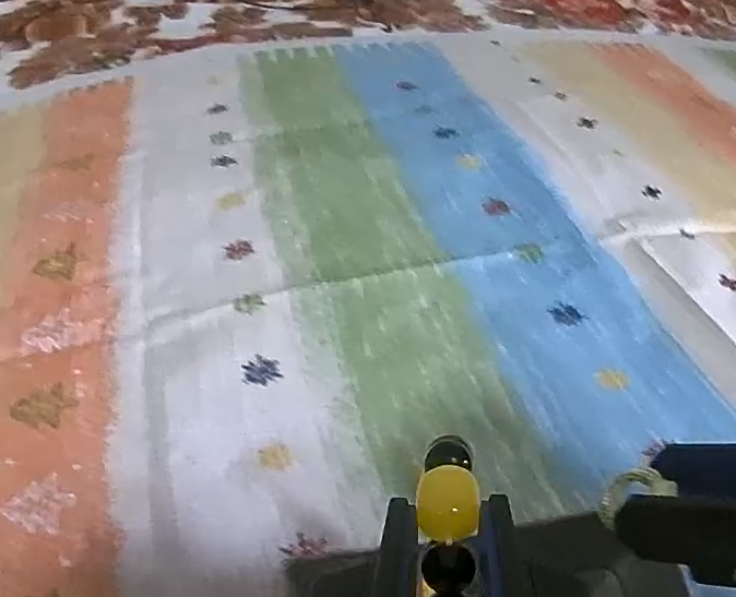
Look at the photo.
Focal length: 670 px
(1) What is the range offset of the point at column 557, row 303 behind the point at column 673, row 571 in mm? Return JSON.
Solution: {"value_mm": 209}
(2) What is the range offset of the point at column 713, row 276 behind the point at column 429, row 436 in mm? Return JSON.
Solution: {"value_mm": 97}
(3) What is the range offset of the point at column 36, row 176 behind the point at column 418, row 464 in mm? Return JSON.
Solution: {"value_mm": 220}
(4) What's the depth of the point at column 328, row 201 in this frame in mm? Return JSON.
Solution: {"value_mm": 505}
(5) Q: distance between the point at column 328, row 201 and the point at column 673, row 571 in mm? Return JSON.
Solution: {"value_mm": 369}
